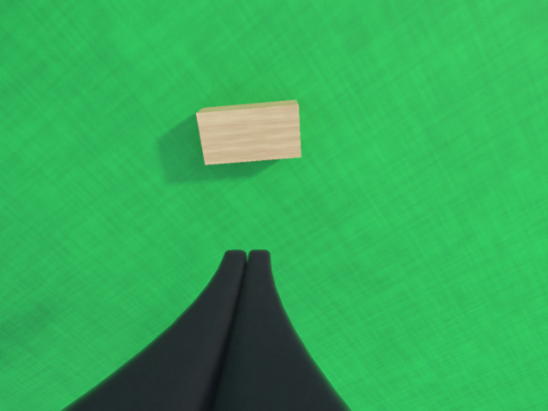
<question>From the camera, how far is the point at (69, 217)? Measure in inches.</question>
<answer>7.2in.</answer>
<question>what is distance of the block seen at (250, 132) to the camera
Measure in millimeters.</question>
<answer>147mm.</answer>
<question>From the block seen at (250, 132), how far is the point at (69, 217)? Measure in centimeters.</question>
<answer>11.4cm.</answer>
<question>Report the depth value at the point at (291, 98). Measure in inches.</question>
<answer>6.2in.</answer>
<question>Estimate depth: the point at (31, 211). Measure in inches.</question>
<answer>7.1in.</answer>
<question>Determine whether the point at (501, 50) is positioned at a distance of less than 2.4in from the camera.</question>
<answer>No.</answer>
